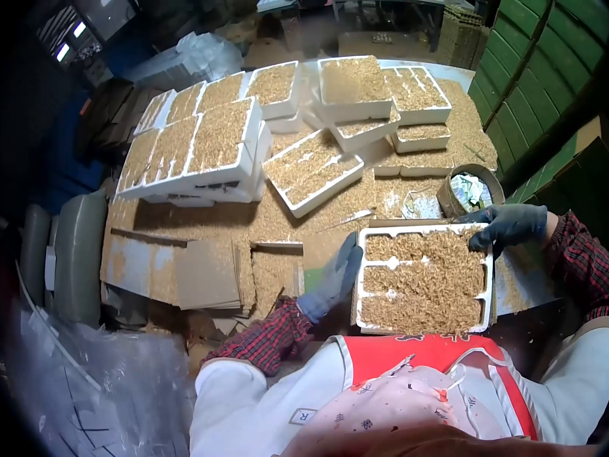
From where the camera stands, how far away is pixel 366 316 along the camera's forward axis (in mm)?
387

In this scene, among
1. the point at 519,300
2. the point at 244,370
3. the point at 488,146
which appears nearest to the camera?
the point at 244,370

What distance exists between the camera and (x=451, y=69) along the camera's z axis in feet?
2.83

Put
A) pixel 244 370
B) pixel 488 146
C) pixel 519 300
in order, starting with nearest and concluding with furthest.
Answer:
1. pixel 244 370
2. pixel 519 300
3. pixel 488 146

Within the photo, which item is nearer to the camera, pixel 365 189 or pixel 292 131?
pixel 365 189

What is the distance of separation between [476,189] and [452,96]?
1.516ft

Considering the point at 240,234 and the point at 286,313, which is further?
the point at 240,234

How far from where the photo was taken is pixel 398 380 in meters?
0.15

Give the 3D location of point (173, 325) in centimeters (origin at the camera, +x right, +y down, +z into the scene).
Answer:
(-99.1, 72.8, 144.4)

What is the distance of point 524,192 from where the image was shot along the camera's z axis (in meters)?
0.45

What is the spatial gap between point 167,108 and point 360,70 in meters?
0.83

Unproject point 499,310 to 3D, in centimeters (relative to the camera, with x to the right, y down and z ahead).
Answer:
(64.1, 28.3, 53.6)

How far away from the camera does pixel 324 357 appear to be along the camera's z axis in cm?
29.4

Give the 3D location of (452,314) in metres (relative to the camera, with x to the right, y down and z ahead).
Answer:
(0.232, 0.140, 0.299)

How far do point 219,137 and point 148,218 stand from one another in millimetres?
581

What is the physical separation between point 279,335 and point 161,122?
3.146 feet

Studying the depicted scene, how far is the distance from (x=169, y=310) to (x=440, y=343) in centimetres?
165.0

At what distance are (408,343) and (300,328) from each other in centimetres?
16.5

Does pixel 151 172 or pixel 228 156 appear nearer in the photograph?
pixel 228 156

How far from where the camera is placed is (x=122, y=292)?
1.09 meters

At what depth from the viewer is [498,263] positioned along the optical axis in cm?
58.9

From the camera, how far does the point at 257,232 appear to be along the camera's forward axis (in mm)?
699

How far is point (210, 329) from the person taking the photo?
55.82 inches
